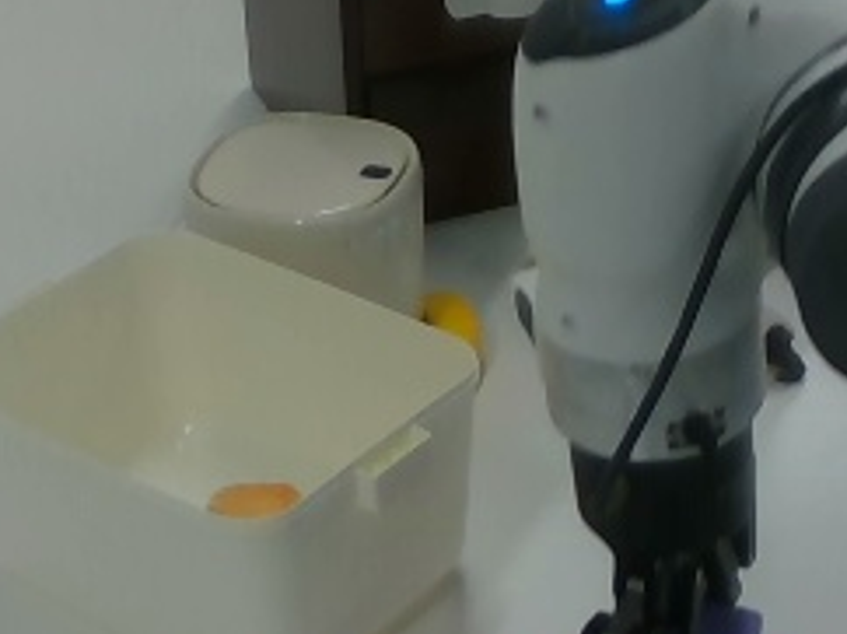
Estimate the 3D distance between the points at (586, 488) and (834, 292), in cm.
18.0
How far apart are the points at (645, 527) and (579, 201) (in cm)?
15.5
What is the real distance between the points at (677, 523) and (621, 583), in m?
0.042
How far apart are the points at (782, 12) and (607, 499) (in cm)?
20.6
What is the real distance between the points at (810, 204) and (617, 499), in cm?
17.1
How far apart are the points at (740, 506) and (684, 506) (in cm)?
3.0
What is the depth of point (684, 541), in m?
0.849
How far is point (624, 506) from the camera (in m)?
0.843
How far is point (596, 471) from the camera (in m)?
0.842
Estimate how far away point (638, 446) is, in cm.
81.4
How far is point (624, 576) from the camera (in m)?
0.868
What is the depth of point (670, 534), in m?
0.847
